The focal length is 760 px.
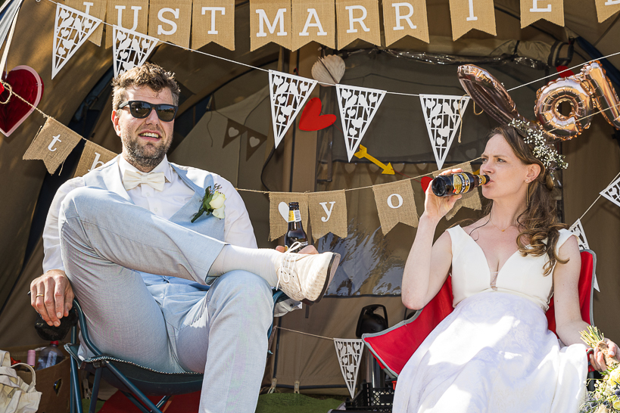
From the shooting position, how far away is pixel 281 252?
6.44 ft

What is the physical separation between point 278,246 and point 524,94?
1.44 meters

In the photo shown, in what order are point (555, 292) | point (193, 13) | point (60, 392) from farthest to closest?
point (60, 392)
point (193, 13)
point (555, 292)

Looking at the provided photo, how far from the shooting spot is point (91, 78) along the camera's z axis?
3511 mm

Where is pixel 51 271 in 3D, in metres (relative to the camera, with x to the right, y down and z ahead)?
(-0.67, 0.17, 2.01)

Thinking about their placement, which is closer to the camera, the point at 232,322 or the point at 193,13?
the point at 232,322

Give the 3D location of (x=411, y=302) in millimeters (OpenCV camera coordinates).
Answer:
(321, 303, 2374)

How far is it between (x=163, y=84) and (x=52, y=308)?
870 mm

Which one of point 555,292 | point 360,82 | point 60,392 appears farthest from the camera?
point 360,82

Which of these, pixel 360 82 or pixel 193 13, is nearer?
pixel 193 13

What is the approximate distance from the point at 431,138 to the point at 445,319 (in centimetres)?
112

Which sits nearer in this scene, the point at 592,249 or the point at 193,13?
the point at 193,13

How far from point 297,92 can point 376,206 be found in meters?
0.62

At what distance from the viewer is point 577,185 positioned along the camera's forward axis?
370 centimetres

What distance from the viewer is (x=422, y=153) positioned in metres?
3.75

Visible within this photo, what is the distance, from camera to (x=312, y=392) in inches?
151

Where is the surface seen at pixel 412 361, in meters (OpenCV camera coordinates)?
(0.29, 0.44, 2.13)

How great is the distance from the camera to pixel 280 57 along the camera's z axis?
3.87 metres

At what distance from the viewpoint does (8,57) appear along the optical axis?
2.85 metres

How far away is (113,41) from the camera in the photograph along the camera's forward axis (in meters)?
2.92

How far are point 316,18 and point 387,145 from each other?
115 cm

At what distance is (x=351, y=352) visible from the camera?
12.2 ft

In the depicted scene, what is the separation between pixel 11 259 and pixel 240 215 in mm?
1440
